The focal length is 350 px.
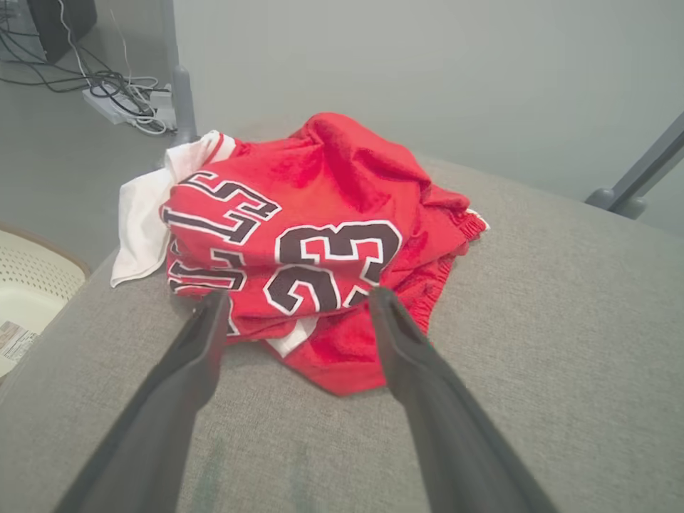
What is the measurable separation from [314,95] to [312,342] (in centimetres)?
63.4

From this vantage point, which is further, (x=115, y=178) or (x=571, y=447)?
(x=115, y=178)

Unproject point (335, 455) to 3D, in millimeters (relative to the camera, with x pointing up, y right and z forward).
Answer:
(-113, -4, 202)

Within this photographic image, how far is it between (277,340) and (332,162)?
133mm

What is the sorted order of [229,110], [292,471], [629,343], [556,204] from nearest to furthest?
[292,471] < [629,343] < [556,204] < [229,110]

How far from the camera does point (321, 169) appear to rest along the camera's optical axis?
0.266m

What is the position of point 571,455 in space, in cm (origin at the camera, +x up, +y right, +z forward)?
(-12.3, 14.1, 23.0)

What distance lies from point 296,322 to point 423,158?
325mm

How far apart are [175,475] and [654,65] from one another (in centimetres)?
81.3

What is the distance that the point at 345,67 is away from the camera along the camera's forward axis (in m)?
0.670

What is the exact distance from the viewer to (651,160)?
69.3 centimetres

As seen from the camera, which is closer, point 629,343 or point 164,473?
point 164,473

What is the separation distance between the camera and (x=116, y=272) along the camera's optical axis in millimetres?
242

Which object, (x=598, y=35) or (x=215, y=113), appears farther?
(x=215, y=113)

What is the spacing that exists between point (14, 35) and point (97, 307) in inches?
60.74

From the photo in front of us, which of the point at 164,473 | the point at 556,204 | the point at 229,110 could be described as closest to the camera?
the point at 164,473

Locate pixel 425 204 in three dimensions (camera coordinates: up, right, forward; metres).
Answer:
(0.042, 0.065, 0.289)

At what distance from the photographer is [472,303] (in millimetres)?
290

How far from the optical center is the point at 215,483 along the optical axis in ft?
0.594

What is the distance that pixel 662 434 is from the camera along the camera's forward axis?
0.250 meters

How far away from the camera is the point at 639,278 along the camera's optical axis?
14.11 inches

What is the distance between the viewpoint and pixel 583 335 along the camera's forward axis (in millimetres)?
291

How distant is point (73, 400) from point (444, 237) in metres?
0.265
